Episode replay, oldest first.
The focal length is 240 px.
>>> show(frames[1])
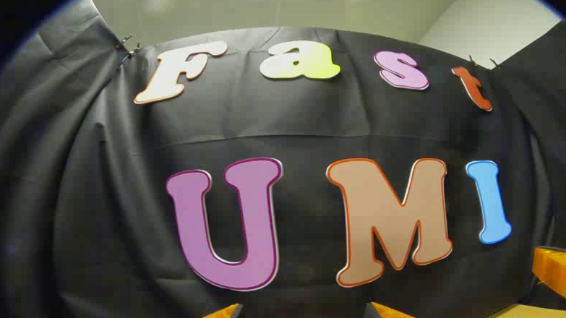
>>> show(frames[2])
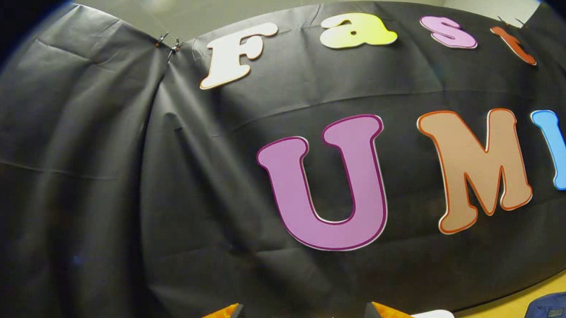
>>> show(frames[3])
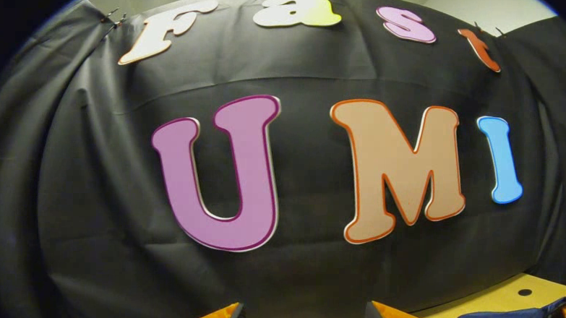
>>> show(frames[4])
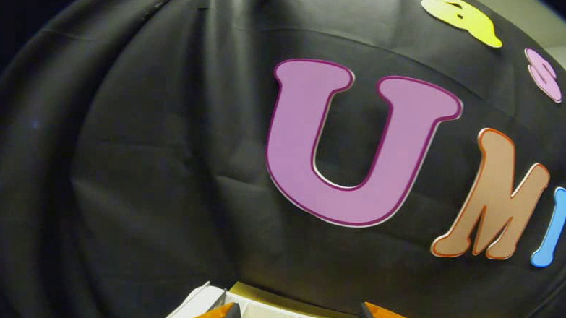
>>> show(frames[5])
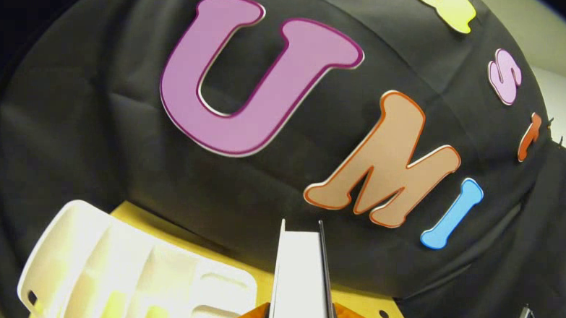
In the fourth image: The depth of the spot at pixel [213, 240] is 50cm.
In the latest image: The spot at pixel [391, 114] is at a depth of 38cm.
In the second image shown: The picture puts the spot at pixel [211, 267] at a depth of 54cm.
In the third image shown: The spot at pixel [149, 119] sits 47cm from the camera.
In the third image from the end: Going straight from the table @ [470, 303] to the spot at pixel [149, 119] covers 103cm.
